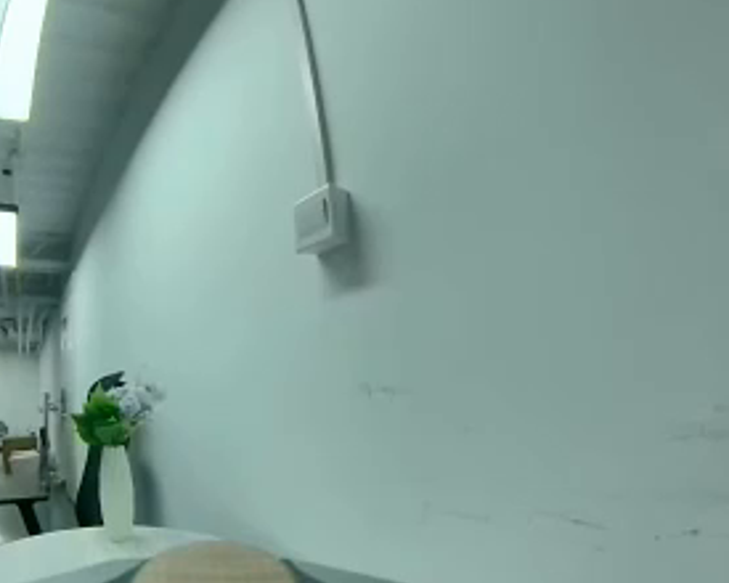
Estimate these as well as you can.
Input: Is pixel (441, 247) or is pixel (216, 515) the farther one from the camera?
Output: Pixel (216, 515)
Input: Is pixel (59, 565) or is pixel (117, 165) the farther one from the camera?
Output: Pixel (117, 165)
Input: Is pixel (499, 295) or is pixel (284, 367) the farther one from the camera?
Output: Pixel (284, 367)
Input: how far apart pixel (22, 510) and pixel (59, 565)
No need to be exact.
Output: 109 centimetres
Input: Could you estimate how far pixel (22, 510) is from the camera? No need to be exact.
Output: 107 centimetres
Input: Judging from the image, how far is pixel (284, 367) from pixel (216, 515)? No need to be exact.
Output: 49 centimetres
